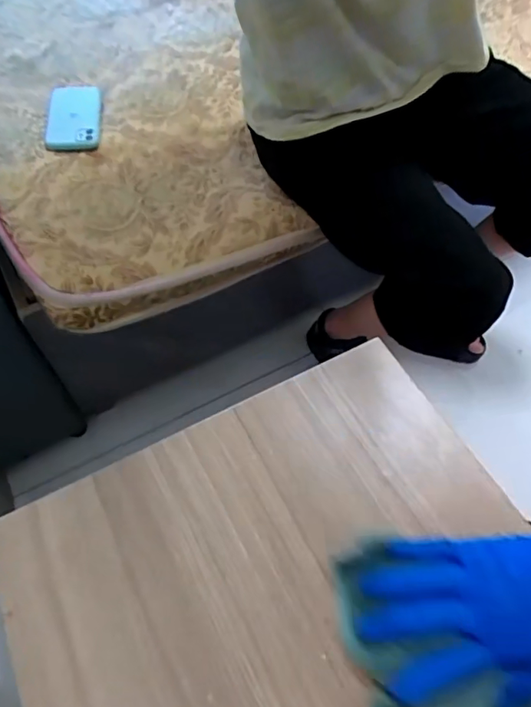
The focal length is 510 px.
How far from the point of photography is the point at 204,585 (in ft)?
1.306

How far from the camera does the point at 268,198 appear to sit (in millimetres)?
767

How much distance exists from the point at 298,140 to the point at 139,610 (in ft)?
1.915

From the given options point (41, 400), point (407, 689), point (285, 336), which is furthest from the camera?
point (285, 336)

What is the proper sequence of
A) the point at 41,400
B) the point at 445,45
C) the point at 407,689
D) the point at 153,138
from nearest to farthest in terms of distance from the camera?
1. the point at 407,689
2. the point at 445,45
3. the point at 153,138
4. the point at 41,400

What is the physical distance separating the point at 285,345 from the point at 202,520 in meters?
0.721

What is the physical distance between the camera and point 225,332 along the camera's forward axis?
1.048m

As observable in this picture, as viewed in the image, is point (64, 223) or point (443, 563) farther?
point (64, 223)

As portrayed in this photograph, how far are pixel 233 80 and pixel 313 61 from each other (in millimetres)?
289

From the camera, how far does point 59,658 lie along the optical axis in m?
0.372

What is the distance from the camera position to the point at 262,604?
392 mm

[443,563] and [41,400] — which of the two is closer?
[443,563]

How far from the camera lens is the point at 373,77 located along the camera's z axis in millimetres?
647

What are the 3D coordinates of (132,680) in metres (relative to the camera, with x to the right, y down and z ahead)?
(-0.094, 0.232, 0.364)

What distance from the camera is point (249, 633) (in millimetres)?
382

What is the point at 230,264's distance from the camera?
0.737 m

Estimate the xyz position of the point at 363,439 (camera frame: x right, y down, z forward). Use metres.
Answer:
(0.089, 0.078, 0.466)

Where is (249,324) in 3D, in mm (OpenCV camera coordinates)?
(-33, -60, 1066)

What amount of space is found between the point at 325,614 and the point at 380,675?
0.053 metres

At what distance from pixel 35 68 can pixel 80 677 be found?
0.865 meters

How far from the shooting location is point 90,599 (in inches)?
15.30

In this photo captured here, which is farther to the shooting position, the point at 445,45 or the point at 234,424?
the point at 445,45

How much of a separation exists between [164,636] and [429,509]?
23.5 centimetres
